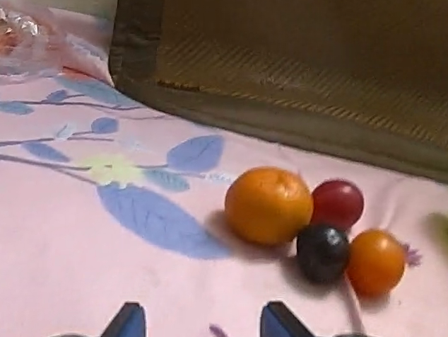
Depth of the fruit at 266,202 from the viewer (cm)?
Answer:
24.0
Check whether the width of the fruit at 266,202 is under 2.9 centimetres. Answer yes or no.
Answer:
No
